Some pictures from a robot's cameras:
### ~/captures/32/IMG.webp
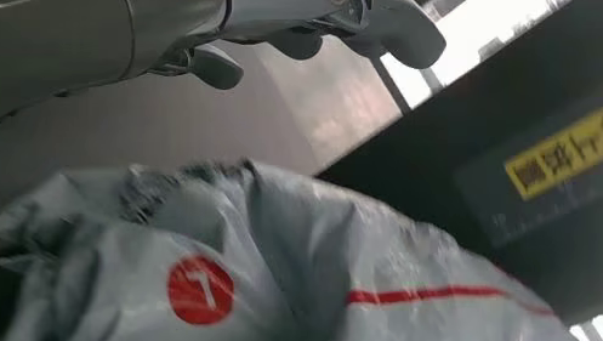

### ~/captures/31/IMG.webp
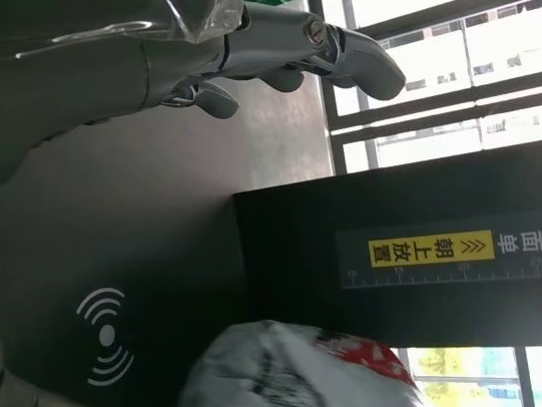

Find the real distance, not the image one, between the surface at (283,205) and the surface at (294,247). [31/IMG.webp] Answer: ~39 millimeters
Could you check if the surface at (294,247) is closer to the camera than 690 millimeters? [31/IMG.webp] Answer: yes
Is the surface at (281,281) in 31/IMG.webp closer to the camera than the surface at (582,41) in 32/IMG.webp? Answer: no
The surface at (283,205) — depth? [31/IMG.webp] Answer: ~389 millimeters
